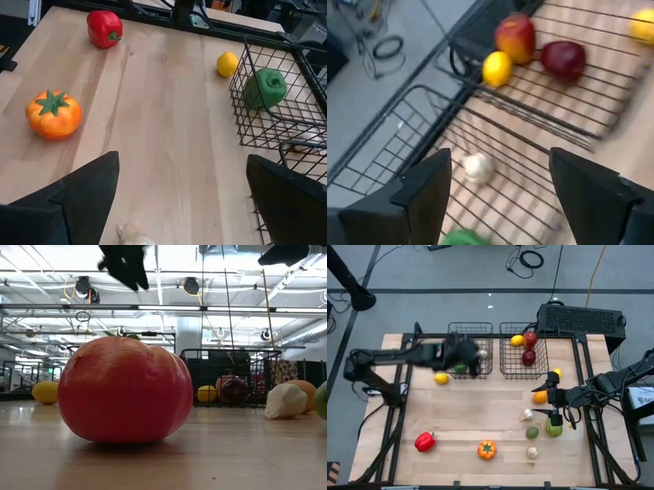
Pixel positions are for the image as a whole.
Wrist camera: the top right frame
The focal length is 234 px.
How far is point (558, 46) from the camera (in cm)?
37.9
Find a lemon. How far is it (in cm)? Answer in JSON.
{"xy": [497, 67], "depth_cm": 42.1}
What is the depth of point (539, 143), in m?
0.382
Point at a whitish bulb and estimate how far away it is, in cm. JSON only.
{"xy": [476, 168], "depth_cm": 34.9}
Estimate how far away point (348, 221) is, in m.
0.037
